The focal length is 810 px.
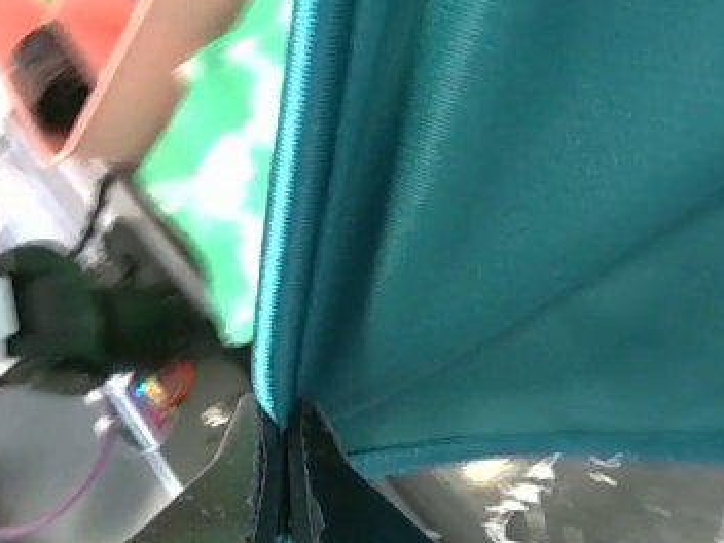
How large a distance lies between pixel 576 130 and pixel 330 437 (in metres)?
0.09

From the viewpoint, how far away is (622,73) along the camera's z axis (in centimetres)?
16.7

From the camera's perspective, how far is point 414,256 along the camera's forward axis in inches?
6.50

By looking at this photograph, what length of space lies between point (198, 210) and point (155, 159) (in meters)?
0.06

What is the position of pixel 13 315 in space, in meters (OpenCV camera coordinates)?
(-0.207, 0.026, 0.461)

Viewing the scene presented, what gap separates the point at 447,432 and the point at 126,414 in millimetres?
465

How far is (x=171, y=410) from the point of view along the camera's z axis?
56.0 cm

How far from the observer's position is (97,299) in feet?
1.67

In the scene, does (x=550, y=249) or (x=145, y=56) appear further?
(x=145, y=56)

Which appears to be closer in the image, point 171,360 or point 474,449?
point 474,449

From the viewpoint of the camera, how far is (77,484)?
2.093 feet

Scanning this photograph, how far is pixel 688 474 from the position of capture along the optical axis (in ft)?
1.19

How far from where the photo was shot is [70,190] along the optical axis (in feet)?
2.17

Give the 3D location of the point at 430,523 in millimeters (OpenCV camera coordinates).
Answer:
(37, 138, 441)

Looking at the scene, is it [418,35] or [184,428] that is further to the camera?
[184,428]

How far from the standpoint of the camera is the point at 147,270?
1.920 feet

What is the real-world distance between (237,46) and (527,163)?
0.36 metres
